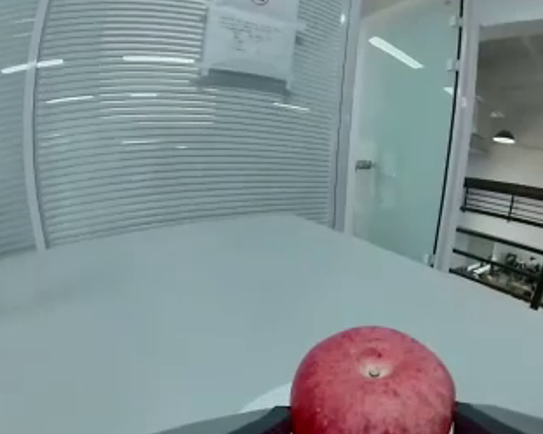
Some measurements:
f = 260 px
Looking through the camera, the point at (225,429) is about 2.6 in away.
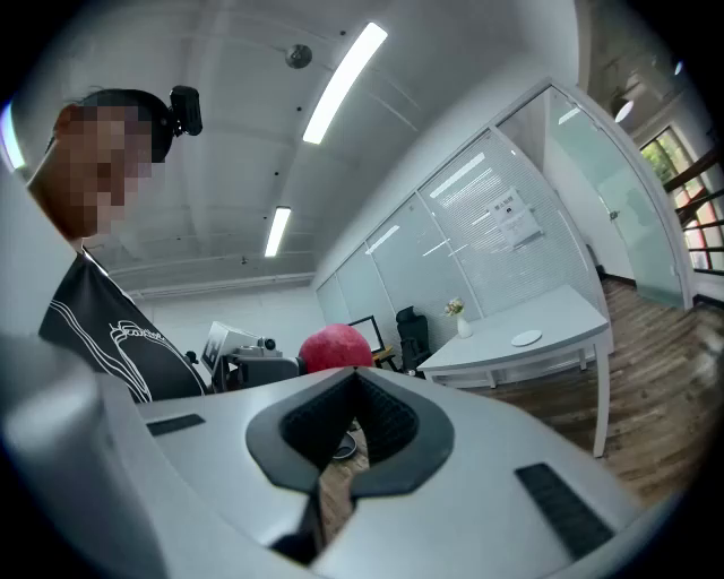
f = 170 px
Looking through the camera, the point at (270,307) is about 147.5 in away.
